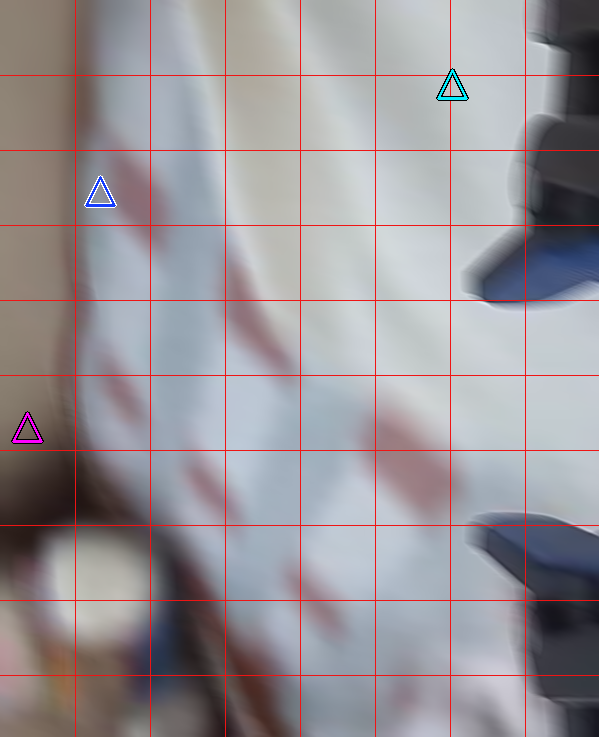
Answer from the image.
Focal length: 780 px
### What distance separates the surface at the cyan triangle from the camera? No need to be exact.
about 29 cm

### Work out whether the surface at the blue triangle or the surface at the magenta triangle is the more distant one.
the surface at the magenta triangle

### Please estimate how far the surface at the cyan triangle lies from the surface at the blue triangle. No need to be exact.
about 33 cm

